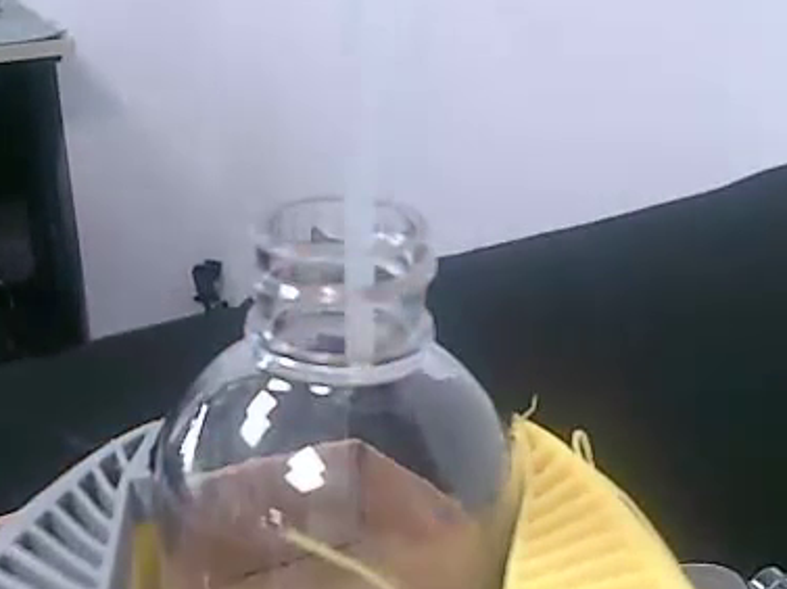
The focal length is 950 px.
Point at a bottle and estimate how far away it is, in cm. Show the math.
Position in the image: (301, 452)
Edge pixels: (157, 495), (514, 495)
Size in pixels = 514 - 157 = 357 px
Real size ~ 4.0 cm
Depth = focal length * real size / size in pixels = 950 * 4.0 / 357 = 10.6 cm
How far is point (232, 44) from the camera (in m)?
1.620
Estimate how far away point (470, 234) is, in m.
1.156
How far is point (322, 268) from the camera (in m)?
0.102
